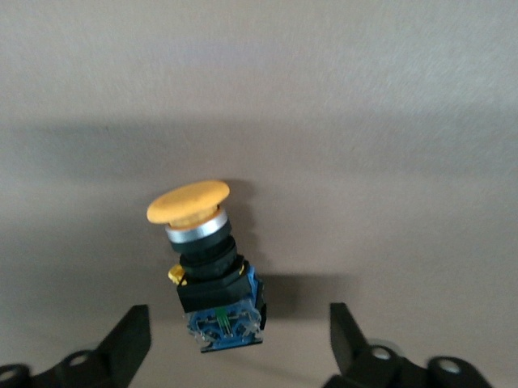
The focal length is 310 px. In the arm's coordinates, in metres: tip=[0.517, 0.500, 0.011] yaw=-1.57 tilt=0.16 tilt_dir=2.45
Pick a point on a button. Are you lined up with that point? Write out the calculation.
Button: at (206, 267)
Spot straight below the gripper: (240, 309)
Gap right in the picture ≈ -0.011 m
Gap up in the picture ≈ 0.034 m
Picture right, in the arm's axes = (cos(yaw), sin(yaw)) = (cos(-1.57), sin(-1.57)) = (0.001, -1.000)
Picture up, in the arm's axes = (-sin(yaw), cos(yaw)) = (1.000, 0.001)
Move = gap right × picture right + gap up × picture up = -0.011 × (0.001, -1.000) + 0.034 × (1.000, 0.001) = (0.034, 0.011) m
New position = tip + move = (0.517, 0.500) + (0.034, 0.011) = (0.551, 0.511) m
Length of the move = √(0.034² + 0.011²) = 0.036 m
Lined up (within 0.02 m)? 0.036 ≥ 0.02, so no
